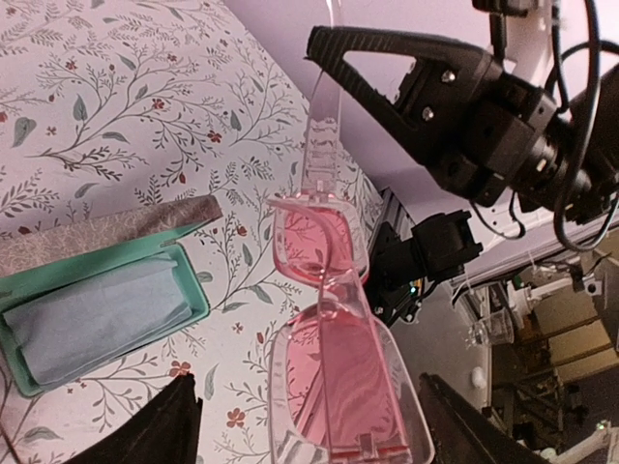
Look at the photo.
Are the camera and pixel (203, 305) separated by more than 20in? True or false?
False.
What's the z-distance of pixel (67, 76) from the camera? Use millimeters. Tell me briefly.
The distance between the lens and pixel (67, 76) is 236mm.
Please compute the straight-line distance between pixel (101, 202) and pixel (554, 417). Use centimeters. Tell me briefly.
The vector from pixel (101, 202) to pixel (554, 417) has a length of 374.2cm.
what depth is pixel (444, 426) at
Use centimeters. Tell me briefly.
Along the camera's viewing axis, pixel (444, 426) is 6.7cm out.
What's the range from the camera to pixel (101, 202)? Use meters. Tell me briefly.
The depth of pixel (101, 202) is 0.229m.
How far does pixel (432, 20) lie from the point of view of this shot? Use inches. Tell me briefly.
From where the picture was taken, pixel (432, 20) is about 17.6in away.
